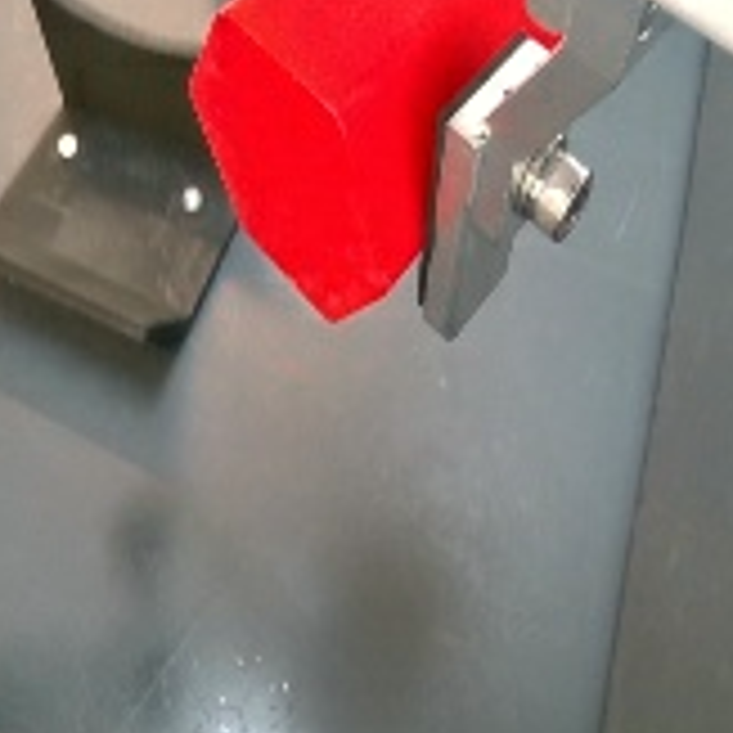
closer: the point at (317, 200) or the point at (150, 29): the point at (317, 200)
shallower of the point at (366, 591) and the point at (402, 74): the point at (402, 74)
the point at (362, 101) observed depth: 10.5 centimeters
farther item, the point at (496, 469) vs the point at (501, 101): the point at (496, 469)
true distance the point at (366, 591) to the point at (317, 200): 18.8 centimeters
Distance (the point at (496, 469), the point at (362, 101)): 21.7 centimeters
